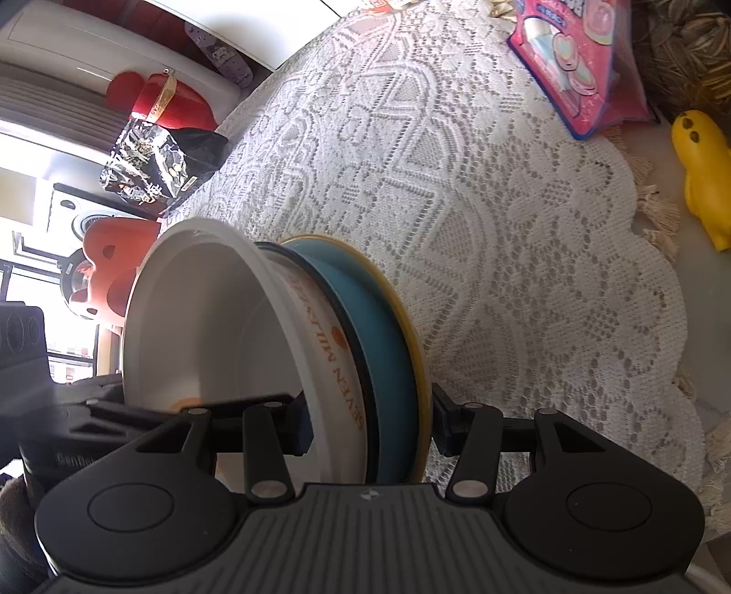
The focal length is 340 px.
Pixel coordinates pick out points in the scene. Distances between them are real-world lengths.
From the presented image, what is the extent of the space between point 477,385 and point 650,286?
10.3cm

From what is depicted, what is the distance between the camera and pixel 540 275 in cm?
15.9

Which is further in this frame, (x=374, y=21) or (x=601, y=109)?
(x=374, y=21)

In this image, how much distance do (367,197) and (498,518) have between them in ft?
0.752

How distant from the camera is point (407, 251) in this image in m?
0.212

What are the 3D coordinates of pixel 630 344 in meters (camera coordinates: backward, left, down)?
(-0.121, -0.119, 0.017)

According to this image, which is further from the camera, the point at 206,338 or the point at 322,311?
the point at 206,338

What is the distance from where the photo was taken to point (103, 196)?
1.389m

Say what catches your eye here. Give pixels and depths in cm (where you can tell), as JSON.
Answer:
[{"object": "lace tablecloth", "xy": [502, 219]}, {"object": "lettered white bowl", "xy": [329, 347], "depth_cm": 8.4}]

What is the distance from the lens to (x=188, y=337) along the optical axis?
15.1 centimetres

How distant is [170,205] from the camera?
504 mm

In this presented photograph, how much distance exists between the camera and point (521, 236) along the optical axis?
16.8 centimetres

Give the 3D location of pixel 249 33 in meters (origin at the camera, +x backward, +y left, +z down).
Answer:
(-1.116, 0.555, -1.268)

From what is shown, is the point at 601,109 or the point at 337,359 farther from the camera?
the point at 601,109

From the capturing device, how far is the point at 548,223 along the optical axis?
15.8 centimetres

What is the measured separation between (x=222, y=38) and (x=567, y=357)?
1775 mm

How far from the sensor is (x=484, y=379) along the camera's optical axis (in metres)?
0.169

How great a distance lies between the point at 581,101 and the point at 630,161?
0.043 metres
